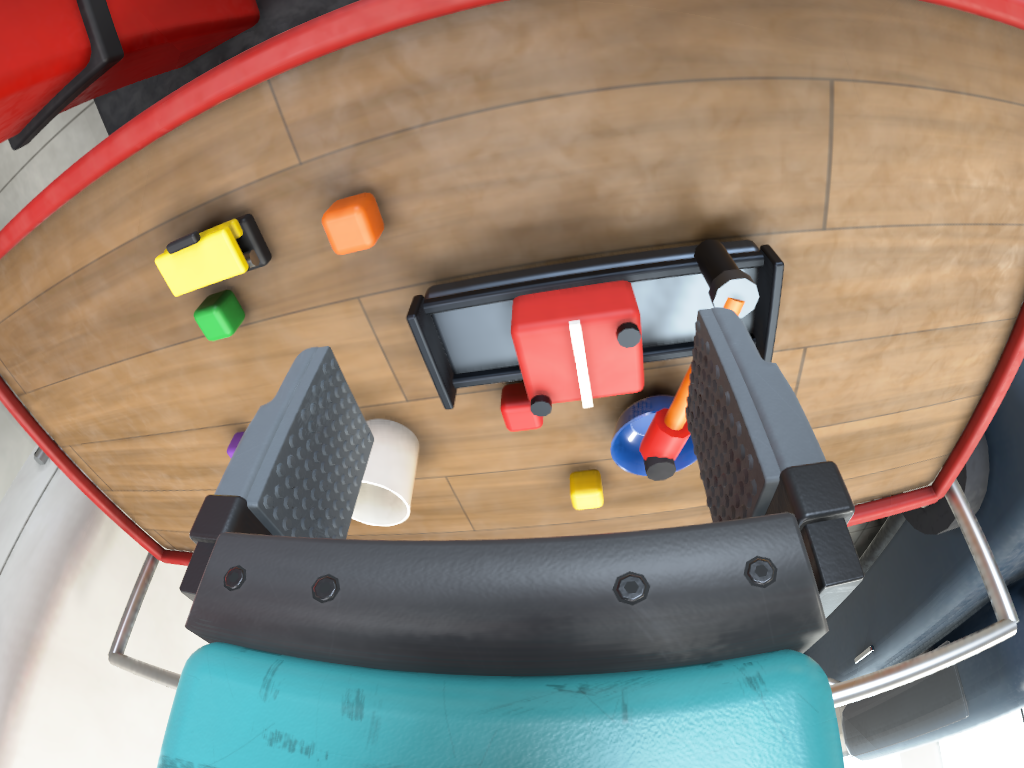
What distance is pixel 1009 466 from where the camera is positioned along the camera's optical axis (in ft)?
3.41

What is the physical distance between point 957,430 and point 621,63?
733 millimetres

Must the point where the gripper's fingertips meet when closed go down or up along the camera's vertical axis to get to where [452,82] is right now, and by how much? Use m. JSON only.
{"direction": "up", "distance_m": 0.223}

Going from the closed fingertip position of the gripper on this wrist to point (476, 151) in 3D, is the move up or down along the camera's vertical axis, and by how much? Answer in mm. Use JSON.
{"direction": "up", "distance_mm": 180}

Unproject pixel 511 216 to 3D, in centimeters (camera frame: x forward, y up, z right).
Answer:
(39.0, 13.8, 0.0)

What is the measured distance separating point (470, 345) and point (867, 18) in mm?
461

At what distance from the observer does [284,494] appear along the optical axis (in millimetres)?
97

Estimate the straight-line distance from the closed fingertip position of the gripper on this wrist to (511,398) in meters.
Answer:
0.36

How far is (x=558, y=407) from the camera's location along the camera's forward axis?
0.54 metres

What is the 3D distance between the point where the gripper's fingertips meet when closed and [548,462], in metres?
0.48

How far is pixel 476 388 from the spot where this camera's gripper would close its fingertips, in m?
0.39

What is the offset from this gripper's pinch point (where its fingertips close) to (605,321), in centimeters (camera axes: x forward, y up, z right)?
(22.4, 4.5, 6.8)

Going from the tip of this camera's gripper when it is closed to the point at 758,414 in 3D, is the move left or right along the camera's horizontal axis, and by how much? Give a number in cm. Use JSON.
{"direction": "right", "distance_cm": 4.6}

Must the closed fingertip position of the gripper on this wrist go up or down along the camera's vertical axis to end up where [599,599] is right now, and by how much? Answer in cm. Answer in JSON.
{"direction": "down", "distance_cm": 2.8}

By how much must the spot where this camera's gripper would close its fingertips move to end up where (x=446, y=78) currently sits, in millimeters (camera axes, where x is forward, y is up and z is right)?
(181, 225, -49)

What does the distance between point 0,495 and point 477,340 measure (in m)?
3.66

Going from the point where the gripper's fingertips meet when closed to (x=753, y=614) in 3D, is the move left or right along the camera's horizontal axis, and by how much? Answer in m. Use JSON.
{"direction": "right", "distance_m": 0.029}

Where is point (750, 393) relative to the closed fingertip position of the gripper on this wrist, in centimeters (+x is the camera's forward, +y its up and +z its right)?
(-4.2, -0.3, 4.6)

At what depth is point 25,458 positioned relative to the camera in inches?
83.92

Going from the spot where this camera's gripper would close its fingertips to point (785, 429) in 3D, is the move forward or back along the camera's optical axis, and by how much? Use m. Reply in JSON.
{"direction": "back", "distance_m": 0.051}
